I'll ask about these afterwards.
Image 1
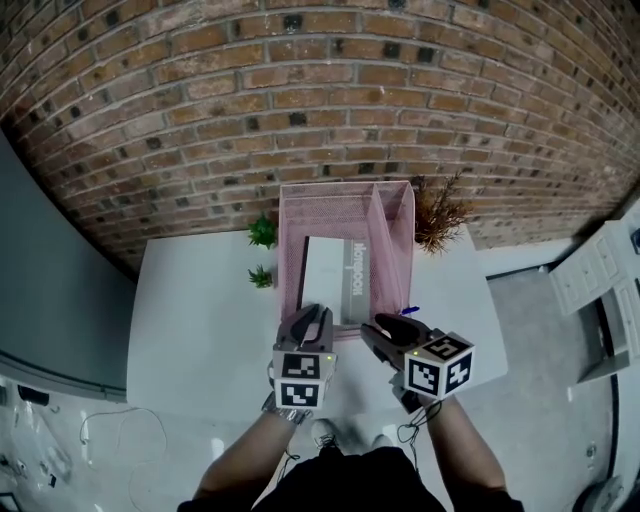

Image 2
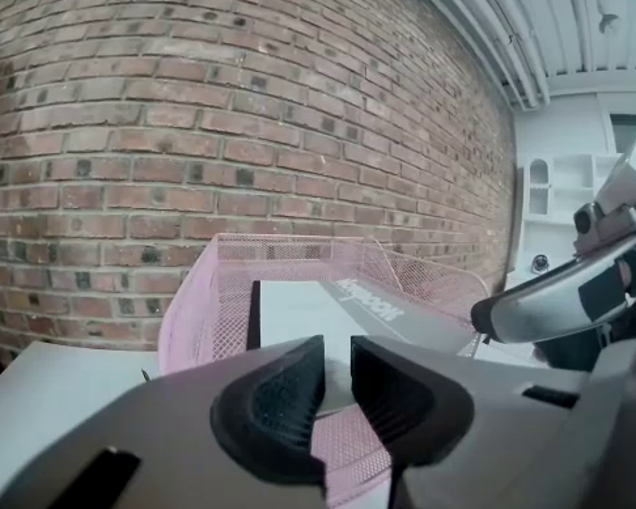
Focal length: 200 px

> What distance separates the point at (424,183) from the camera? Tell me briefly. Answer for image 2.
About 67.1 cm.
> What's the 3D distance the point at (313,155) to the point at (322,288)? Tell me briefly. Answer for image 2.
Straight line: 35.8 cm.
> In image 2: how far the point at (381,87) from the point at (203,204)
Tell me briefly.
roughly 63.6 cm
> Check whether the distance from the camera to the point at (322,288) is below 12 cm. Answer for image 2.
No.
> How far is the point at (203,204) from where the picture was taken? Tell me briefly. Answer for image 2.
Looks like 37.3 cm.
